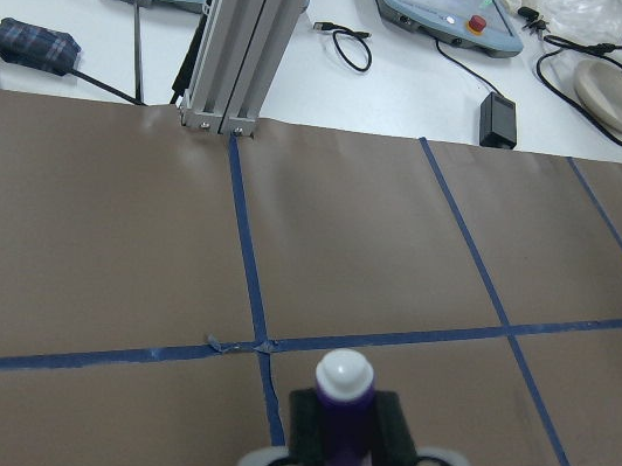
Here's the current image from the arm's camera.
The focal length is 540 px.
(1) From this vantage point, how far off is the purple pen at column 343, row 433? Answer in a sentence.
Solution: It's about 5.4 inches away.
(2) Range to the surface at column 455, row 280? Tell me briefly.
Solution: About 20.5 inches from the camera.
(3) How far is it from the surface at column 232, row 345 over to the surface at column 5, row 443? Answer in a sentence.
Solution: It comes to 6.0 inches.
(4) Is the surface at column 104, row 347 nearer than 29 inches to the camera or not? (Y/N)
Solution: Y.
